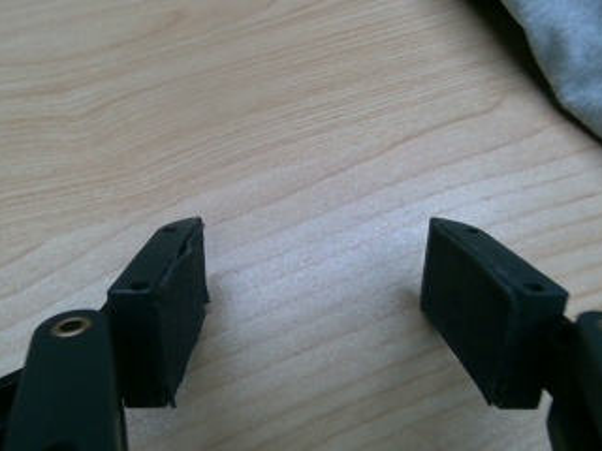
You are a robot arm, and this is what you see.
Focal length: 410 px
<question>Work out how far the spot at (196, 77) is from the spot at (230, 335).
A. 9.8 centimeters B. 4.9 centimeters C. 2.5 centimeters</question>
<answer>A</answer>
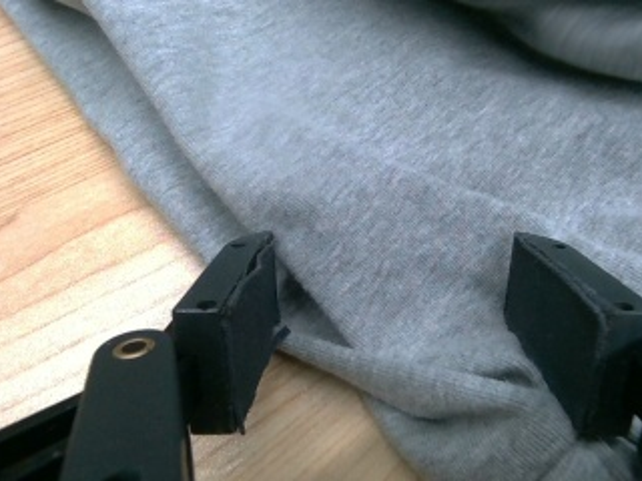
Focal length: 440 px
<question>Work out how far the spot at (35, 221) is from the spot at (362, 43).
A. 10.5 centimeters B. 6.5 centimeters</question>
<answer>A</answer>
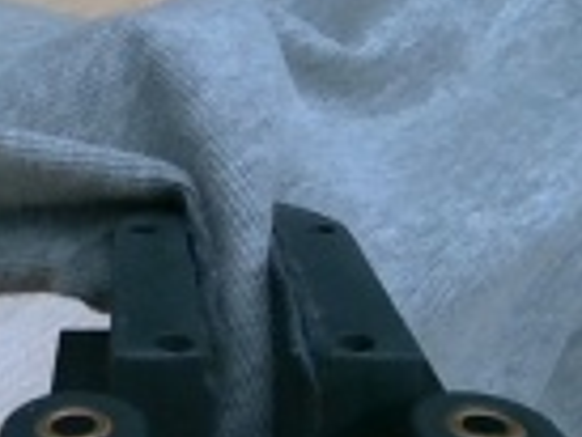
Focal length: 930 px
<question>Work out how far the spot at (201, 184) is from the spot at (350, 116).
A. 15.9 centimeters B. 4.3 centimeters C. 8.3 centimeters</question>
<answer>B</answer>
